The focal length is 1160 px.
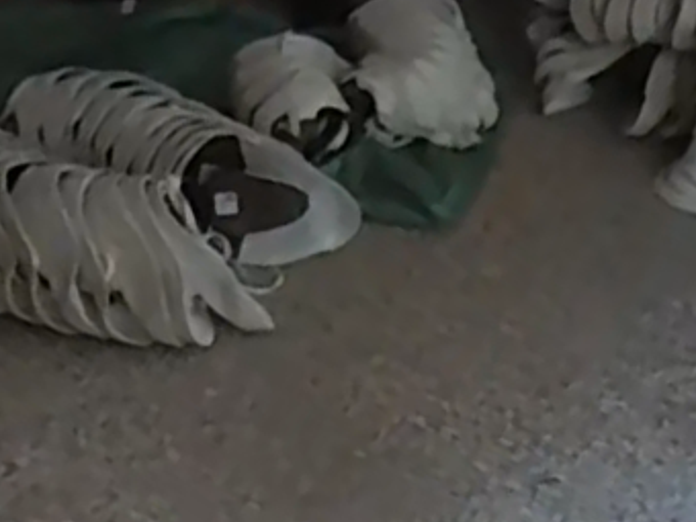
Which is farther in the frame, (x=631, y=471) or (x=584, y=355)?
(x=584, y=355)

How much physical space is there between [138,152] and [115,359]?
294mm

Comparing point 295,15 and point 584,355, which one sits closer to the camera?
point 584,355

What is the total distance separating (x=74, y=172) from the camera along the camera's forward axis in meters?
1.347

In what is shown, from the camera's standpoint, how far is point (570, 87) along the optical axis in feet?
5.853

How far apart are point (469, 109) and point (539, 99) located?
0.177 metres

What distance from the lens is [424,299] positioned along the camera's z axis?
138.1 cm

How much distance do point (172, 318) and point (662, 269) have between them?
2.028ft

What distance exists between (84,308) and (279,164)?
0.988 ft

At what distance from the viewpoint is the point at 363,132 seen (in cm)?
162.9

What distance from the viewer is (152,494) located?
1.131 metres

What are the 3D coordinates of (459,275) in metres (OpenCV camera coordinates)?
(0.136, 0.017, 1.411)

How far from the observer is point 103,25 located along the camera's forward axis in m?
1.748

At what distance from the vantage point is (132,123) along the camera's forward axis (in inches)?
57.12

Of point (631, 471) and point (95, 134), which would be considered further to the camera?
point (95, 134)

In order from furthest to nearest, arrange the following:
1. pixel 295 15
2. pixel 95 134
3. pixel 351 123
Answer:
pixel 295 15
pixel 351 123
pixel 95 134

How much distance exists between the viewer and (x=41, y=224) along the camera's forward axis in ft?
4.323

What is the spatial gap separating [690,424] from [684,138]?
59.3 centimetres

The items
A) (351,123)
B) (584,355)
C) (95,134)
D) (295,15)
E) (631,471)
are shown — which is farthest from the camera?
(295,15)

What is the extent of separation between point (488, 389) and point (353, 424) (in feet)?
0.528

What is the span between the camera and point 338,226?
4.718 feet

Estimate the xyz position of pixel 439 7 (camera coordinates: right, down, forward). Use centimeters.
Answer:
(15.0, -41.6, 189.8)

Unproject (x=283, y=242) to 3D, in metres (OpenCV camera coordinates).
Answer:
(-0.078, -0.023, 1.442)
